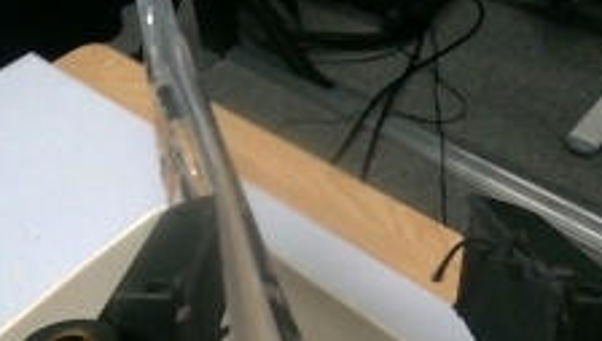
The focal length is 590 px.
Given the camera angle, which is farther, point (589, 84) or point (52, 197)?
point (589, 84)

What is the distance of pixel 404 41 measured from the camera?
166.7cm

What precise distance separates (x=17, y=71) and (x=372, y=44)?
3.985ft

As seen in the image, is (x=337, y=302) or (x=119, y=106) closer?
(x=337, y=302)

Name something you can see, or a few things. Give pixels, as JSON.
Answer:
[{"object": "clear packet", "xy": [256, 339]}]

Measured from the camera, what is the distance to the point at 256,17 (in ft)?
4.973

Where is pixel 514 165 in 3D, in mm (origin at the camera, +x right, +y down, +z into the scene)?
(473, -10, 1311)

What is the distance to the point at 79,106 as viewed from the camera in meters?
0.509

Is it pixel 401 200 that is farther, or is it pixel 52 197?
pixel 401 200

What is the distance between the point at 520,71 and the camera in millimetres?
1549

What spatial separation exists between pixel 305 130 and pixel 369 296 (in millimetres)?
1088

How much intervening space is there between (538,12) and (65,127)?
158.7cm

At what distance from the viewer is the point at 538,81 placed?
1.516 m

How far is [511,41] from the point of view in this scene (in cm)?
164.7

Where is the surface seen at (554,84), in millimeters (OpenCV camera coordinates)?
(640, -214, 1508)

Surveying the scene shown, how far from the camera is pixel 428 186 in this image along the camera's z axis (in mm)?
1282

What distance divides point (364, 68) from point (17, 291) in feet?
4.319

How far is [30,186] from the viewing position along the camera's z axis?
0.443 meters
